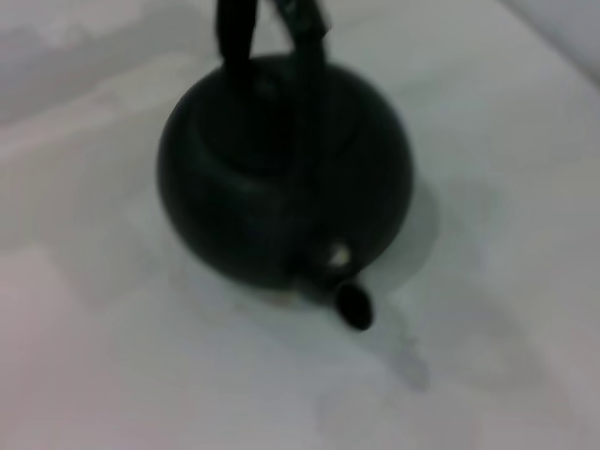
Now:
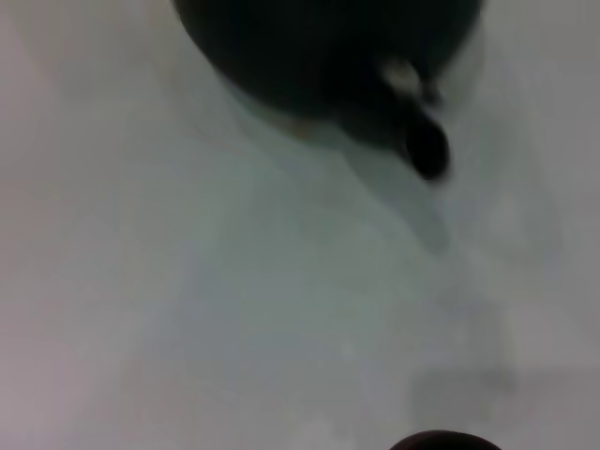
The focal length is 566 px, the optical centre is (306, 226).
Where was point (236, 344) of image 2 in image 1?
out of view
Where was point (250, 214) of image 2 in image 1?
[245, 381]
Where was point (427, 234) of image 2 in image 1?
[407, 379]
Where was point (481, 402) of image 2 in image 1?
out of view
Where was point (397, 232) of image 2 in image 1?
[377, 381]
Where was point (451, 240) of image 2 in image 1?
[429, 382]
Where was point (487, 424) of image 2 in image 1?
out of view
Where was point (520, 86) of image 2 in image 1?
[473, 236]
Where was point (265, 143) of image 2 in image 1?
[254, 317]
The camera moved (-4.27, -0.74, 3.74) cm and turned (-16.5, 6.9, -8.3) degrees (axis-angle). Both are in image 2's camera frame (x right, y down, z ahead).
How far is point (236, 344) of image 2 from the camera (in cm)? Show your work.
Same point in image 1: out of view, so can't triangulate
Depth ≈ 21.7 cm
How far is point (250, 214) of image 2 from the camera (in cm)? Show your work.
Same point in image 1: (245, 381)
Lens distortion: small
Without the rotation = (245, 381) rotated by (16.5, -6.9, 8.3) degrees = (168, 201)
Disparity in x = 168 - 250 = -82 px
Pixels from centre = 168 - 306 = -138 px
Depth = (focal length · move right - pixels from centre · move ahead) / disparity = (566 · (-4.27) - (-138) · 3.74) / (-82) = (-2416.82 - (-516.12)) / (-82) = -1900.7 / (-82) = 23.2 cm
